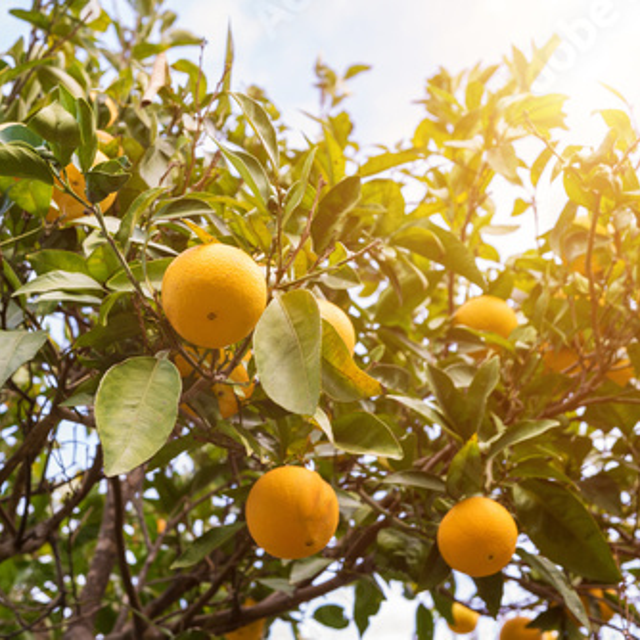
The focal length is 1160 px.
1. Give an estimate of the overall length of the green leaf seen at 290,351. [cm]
about 8.5 cm
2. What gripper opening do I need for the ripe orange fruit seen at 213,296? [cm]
about 7.3 cm
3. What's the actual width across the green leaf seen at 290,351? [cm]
about 4.6 cm
